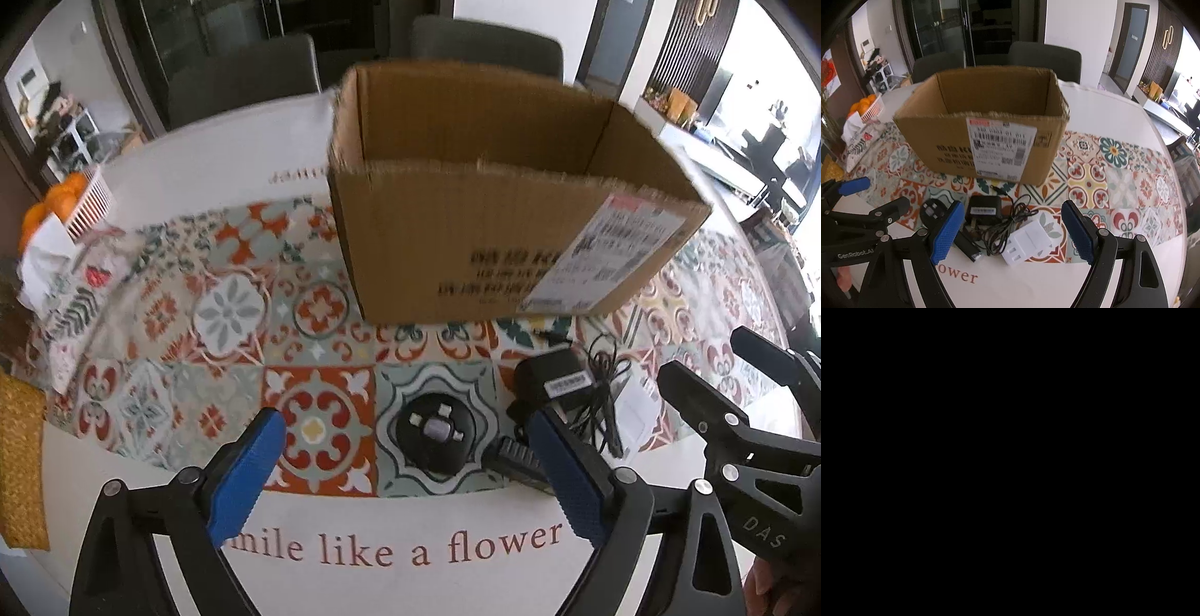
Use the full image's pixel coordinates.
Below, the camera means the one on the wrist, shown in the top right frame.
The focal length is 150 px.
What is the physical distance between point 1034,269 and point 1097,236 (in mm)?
171

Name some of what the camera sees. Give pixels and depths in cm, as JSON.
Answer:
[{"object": "cardboard box", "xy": [987, 132], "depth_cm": 15.8}, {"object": "table", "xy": [1117, 114], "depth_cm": 39.4}]

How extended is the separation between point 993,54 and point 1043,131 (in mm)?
3537

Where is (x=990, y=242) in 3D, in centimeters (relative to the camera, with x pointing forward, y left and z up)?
(18.5, 3.2, -11.2)

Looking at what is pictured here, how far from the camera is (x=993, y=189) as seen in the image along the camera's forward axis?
260 mm

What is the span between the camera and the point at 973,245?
0.18m

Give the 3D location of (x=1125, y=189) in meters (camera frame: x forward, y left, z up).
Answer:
(0.250, -0.253, -0.058)

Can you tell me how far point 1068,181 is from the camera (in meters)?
0.27

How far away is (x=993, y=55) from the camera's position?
2648 mm

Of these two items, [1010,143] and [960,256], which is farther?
[960,256]

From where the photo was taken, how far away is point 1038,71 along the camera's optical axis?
0.705 ft

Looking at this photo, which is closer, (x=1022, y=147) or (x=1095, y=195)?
(x=1022, y=147)

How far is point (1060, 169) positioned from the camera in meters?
0.28

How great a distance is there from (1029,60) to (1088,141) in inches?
20.90

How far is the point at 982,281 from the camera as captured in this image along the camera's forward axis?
0.566 feet

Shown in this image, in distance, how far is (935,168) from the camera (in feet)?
0.85

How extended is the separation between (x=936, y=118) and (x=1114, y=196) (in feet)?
1.10

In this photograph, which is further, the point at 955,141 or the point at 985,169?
the point at 985,169
